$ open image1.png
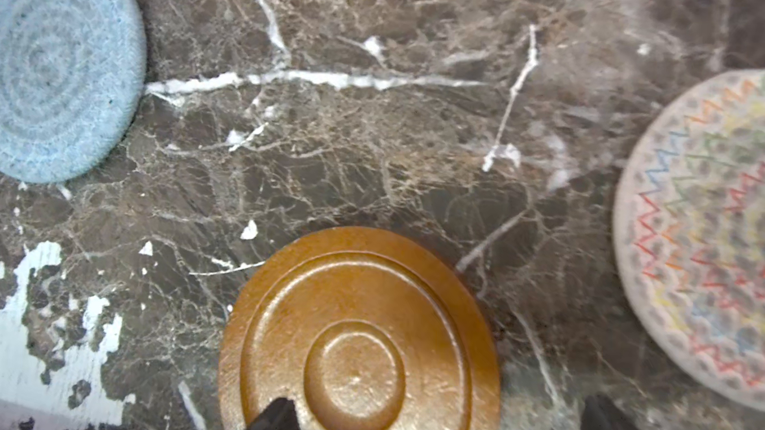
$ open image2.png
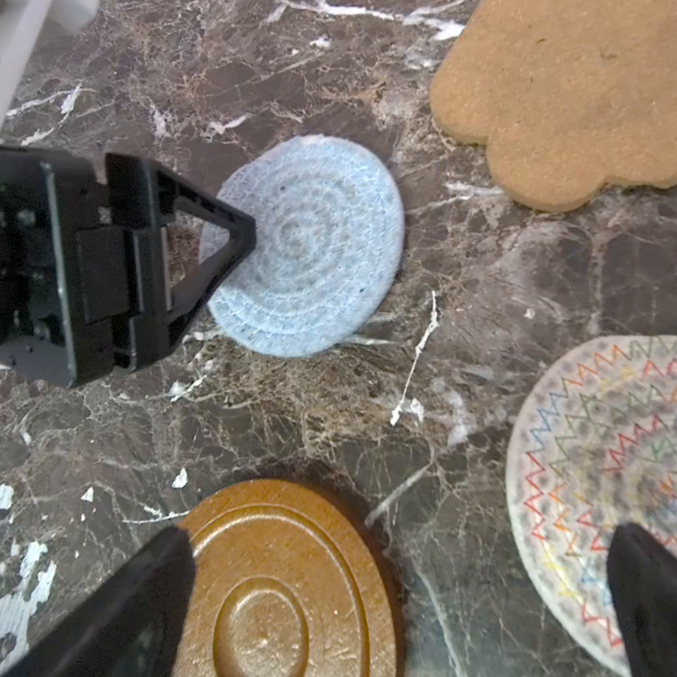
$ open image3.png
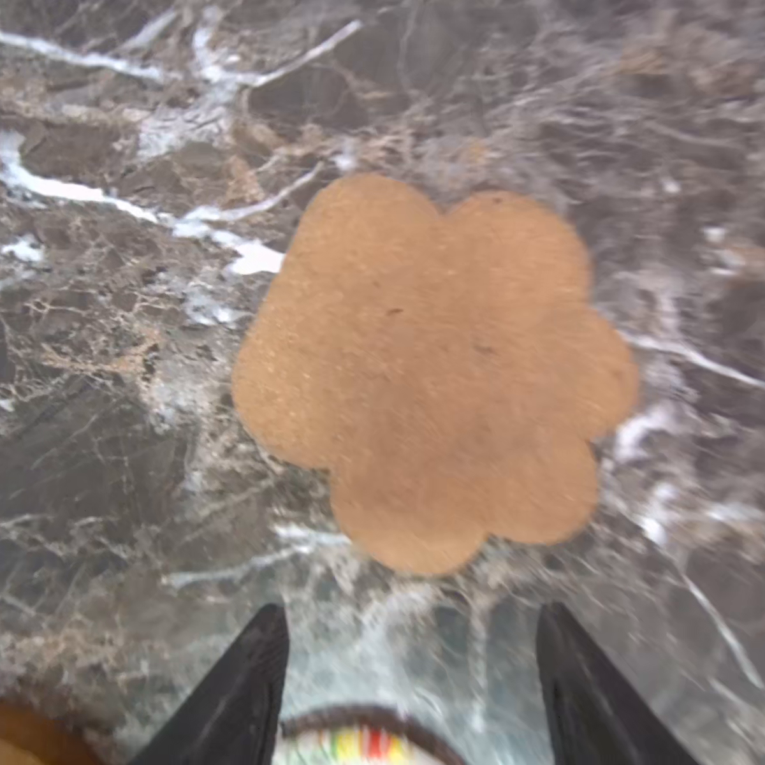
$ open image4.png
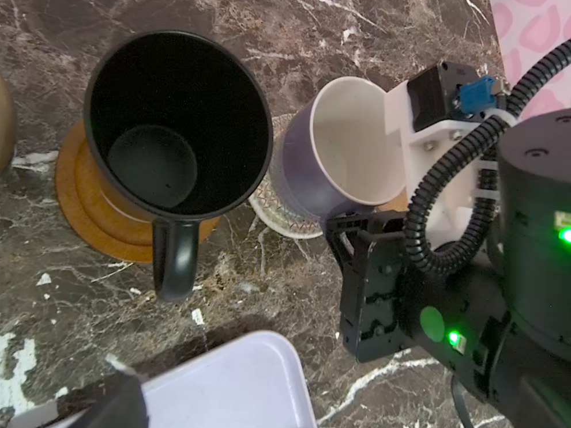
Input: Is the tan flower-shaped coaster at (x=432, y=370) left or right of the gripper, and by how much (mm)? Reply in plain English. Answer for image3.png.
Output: Estimate: 9mm right.
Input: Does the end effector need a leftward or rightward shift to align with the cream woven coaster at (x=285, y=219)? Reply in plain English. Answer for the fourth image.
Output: Hmm, left.
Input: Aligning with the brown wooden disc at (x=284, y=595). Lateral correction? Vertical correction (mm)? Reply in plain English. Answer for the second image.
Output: You'd go 42mm left and 92mm down.
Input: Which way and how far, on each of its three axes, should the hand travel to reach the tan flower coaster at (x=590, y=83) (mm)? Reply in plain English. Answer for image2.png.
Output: The move is 87mm right, 71mm up and 154mm forward.
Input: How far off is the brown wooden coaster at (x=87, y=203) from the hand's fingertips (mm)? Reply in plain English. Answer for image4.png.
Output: I estimate 215mm.
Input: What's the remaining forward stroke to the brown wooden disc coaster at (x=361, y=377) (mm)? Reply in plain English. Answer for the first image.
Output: 42mm along the approach axis.
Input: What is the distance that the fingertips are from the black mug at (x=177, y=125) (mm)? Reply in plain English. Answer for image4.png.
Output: 220mm.
